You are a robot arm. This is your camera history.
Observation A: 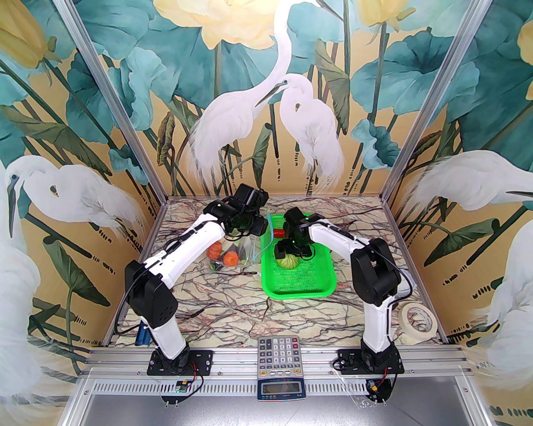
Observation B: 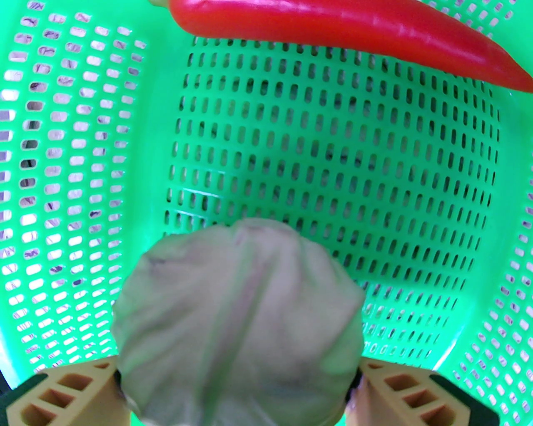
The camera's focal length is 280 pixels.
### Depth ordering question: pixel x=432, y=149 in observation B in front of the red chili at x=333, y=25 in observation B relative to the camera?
No

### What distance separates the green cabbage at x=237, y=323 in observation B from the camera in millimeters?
64 millimetres

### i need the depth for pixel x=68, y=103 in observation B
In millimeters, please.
87 millimetres

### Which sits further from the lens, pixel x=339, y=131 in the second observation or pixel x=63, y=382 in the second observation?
Pixel x=339, y=131 in the second observation

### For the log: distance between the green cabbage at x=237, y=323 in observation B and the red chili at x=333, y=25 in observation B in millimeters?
102 millimetres

